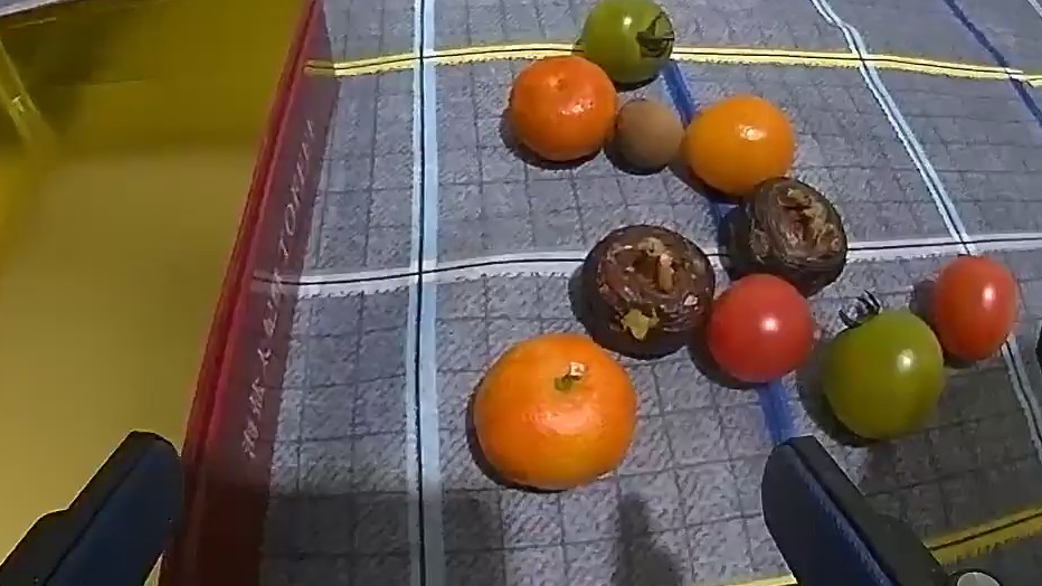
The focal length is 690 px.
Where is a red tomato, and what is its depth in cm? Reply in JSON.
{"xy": [761, 330], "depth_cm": 17.3}
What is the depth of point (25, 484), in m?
0.172
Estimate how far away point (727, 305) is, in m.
0.180
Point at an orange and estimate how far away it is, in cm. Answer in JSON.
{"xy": [557, 406], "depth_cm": 15.7}
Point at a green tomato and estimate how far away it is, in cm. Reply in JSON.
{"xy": [625, 37], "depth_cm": 24.9}
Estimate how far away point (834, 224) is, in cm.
19.9
